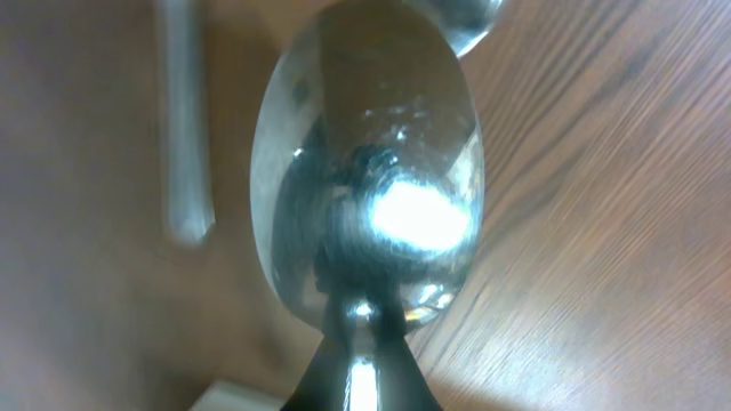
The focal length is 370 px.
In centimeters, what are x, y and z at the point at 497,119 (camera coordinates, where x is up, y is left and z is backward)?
(3.0, -4.9, -13.3)

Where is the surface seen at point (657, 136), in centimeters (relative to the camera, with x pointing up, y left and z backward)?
(2.3, -10.1, -12.5)

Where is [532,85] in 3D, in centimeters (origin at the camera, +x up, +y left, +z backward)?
(4.0, -5.8, -12.5)

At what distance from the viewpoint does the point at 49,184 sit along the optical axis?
0.197 m

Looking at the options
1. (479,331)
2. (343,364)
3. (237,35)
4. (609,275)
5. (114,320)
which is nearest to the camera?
(343,364)

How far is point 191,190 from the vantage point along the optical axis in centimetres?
17.8

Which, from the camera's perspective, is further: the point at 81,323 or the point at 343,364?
the point at 81,323

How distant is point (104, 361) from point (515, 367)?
30.2 centimetres

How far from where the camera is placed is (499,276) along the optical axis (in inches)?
6.68

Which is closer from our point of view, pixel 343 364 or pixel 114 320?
pixel 343 364

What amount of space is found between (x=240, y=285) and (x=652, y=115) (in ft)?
0.660

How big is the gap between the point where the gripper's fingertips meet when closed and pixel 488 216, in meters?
0.085

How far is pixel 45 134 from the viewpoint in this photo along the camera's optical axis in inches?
7.04

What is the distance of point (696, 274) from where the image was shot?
0.150 metres

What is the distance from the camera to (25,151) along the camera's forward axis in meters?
0.188

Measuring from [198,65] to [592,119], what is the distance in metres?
0.147

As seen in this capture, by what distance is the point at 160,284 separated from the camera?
223 mm

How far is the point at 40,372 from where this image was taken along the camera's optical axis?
1.064 feet

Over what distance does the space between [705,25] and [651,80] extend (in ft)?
0.058

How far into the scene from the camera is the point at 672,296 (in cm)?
15.7

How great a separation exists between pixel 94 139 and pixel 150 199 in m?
0.037

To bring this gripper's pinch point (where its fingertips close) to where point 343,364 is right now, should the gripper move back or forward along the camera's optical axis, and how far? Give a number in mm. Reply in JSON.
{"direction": "back", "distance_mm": 25}

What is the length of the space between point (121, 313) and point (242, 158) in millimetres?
169

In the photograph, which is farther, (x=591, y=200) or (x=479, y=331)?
(x=479, y=331)

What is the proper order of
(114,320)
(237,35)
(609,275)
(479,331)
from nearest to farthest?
1. (237,35)
2. (609,275)
3. (479,331)
4. (114,320)

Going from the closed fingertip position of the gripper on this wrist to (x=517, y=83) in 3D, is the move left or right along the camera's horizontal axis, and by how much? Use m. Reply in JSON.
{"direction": "right", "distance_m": 0.053}

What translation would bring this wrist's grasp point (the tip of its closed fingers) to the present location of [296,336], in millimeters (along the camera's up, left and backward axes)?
(-45, 39, -128)
